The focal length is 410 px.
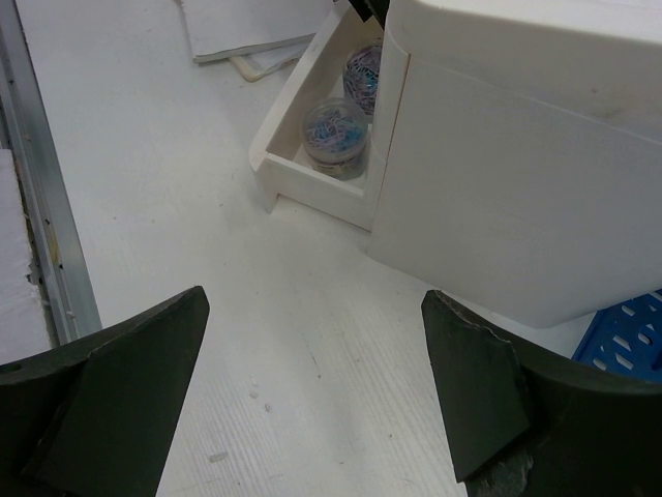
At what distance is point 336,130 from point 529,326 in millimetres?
238

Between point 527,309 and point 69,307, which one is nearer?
point 527,309

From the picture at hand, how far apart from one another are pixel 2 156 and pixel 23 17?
7.89 inches

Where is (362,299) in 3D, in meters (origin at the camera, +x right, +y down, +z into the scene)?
(0.027, 0.040, 0.357)

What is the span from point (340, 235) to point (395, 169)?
15.3cm

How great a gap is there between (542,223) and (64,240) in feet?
1.344

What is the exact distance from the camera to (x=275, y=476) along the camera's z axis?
0.308 meters

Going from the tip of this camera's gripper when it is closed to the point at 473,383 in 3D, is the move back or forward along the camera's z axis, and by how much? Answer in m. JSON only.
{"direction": "back", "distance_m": 0.049}

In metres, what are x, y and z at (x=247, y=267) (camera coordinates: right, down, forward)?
(-0.076, 0.012, 0.367)

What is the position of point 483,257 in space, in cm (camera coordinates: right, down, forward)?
(10.3, 0.2, 27.4)

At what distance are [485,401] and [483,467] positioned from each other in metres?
0.016

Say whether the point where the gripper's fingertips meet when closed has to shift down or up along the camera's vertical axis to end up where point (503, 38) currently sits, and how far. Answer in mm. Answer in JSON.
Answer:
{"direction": "up", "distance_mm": 90}

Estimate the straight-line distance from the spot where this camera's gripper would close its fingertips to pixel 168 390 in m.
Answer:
0.057

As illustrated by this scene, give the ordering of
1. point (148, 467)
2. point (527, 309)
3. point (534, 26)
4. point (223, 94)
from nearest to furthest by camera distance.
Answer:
point (148, 467), point (534, 26), point (527, 309), point (223, 94)

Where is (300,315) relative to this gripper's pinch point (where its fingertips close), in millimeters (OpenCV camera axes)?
(-20, 36, 202)

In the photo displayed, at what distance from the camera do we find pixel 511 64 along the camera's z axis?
0.144 meters

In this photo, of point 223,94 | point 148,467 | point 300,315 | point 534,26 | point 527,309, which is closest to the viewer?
point 148,467

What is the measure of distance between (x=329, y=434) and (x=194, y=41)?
16.73 inches

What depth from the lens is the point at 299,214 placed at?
386mm

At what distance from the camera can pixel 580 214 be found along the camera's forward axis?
7.72 inches

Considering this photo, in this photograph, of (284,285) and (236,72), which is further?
(236,72)

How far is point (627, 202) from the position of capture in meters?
0.176

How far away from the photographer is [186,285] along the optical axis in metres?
0.362

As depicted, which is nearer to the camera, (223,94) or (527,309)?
(527,309)

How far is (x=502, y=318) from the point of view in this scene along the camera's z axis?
1.146ft

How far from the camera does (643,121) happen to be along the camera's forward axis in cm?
14.1

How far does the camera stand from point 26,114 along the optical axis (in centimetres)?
44.8
